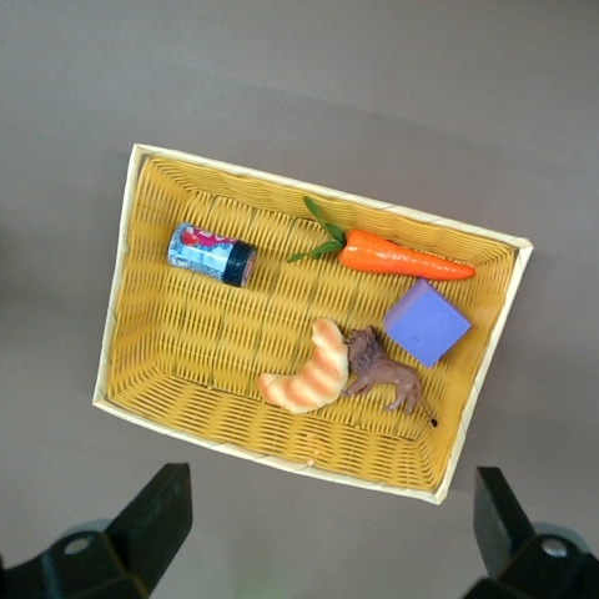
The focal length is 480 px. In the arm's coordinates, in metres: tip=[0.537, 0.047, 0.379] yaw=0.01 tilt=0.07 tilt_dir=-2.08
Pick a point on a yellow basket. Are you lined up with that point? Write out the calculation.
Yellow basket: at (190, 340)
Where the gripper would land: (369, 294)
Error right in the image ≈ -0.205 m
Error up in the image ≈ -0.052 m
Image right, in the arm's axes = (cos(yaw), sin(yaw)) = (cos(0.01), sin(0.01)) = (1.000, 0.010)
Image up, in the arm's axes = (-sin(yaw), cos(yaw)) = (-0.010, 1.000)
Move = error right · image right + error up · image up = -0.205 · (1.000, 0.010) + (-0.052) · (-0.010, 1.000) = (-0.204, -0.054) m
Goal = tip + move = (0.537, 0.047) + (-0.204, -0.054) = (0.333, -0.007) m
Length of the move = √((-0.204)² + (-0.054)²) = 0.211 m
Lined up (within 0.02 m)? 0.211 ≥ 0.02, so no
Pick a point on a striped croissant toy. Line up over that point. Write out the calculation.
Striped croissant toy: at (315, 387)
Where the gripper would land: (369, 294)
Error right in the image ≈ -0.058 m
Error up in the image ≈ -0.094 m
Image right, in the arm's axes = (cos(yaw), sin(yaw)) = (cos(0.01), sin(0.01)) = (1.000, 0.010)
Image up, in the arm's axes = (-sin(yaw), cos(yaw)) = (-0.010, 1.000)
Move = error right · image right + error up · image up = -0.058 · (1.000, 0.010) + (-0.094) · (-0.010, 1.000) = (-0.057, -0.095) m
Goal = tip + move = (0.537, 0.047) + (-0.057, -0.095) = (0.480, -0.048) m
Length of the move = √((-0.057)² + (-0.095)²) = 0.111 m
Lined up before moving (within 0.02 m)? 0.111 ≥ 0.02, so no
